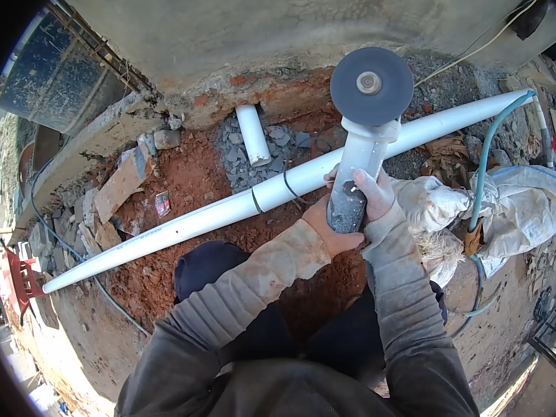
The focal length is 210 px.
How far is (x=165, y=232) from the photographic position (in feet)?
2.354

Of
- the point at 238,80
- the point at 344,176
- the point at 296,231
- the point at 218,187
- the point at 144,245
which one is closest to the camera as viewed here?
the point at 344,176

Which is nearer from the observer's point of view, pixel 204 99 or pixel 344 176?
pixel 344 176

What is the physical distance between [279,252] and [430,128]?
66.7 centimetres

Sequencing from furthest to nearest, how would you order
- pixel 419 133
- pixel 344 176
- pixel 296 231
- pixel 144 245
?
pixel 144 245, pixel 419 133, pixel 296 231, pixel 344 176

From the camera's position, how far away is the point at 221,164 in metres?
0.943

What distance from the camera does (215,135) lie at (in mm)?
929

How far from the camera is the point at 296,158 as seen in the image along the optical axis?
95.9 centimetres

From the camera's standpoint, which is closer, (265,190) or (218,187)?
(265,190)

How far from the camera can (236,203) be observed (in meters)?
0.695

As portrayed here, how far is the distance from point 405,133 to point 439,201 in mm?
318

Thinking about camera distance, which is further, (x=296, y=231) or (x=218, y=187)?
(x=218, y=187)

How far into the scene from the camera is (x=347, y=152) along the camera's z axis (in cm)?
26.2

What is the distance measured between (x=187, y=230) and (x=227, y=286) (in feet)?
1.636

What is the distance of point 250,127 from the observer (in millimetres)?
845

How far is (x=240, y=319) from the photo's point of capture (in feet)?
0.863

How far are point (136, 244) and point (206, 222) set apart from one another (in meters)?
0.366

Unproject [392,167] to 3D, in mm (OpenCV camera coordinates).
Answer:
(393, -146, 659)

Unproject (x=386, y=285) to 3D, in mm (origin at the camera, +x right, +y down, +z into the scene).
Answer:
(160, 117, 277)

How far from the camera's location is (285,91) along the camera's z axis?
2.504ft

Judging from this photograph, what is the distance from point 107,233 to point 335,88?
111.6cm

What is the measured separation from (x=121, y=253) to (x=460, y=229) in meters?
1.424

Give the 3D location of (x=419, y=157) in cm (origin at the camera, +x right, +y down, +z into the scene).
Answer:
(50.8, -19.0, 63.4)
